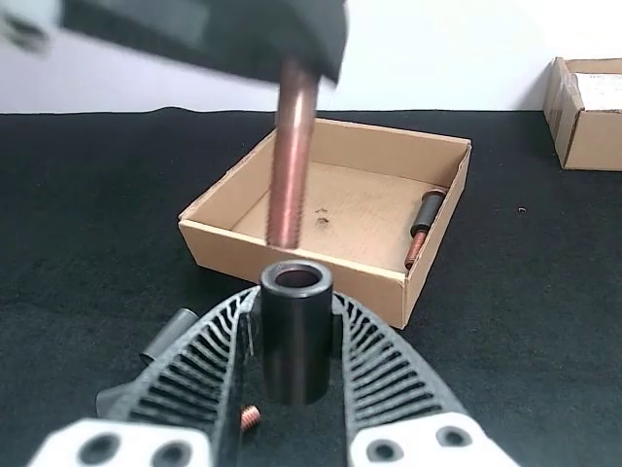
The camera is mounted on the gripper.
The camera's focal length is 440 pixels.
<question>Depth reading at the sleeve at pixel (x=296, y=336)?
A: 11.5 cm
B: 5.3 cm
C: 54.9 cm
D: 25.1 cm</question>
<answer>A</answer>
<question>the depth at point (x=364, y=338)?
A: 10.8 cm
B: 5.6 cm
C: 40.4 cm
D: 20.9 cm</question>
<answer>A</answer>
<question>Tell me how far into the scene point (x=188, y=127) sits, measured from the camera.
A: 52.6 cm
B: 90.3 cm
C: 265.4 cm
D: 154.8 cm</question>
<answer>A</answer>
<question>distance camera point (x=467, y=180)
A: 17.8 cm
B: 77.1 cm
C: 37.1 cm
D: 8.6 cm</question>
<answer>C</answer>
<question>distance from camera to point (x=139, y=344)?
A: 14.1 cm
B: 20.0 cm
C: 28.3 cm</question>
<answer>C</answer>
<question>Camera-wise, point (x=462, y=398) or point (x=453, y=60), which is closer?
A: point (x=453, y=60)
B: point (x=462, y=398)</question>
<answer>B</answer>
<question>Checking: how far is point (x=411, y=104) from my camera right now?
A: 47.3 cm
B: 24.6 cm
C: 12.8 cm</question>
<answer>A</answer>
<question>Roughly how far is point (x=462, y=398) from the sleeve at pixel (x=296, y=336) in the actual scene?
A: 1.5 cm
B: 3.2 cm
C: 7.0 cm
D: 14.9 cm</question>
<answer>D</answer>
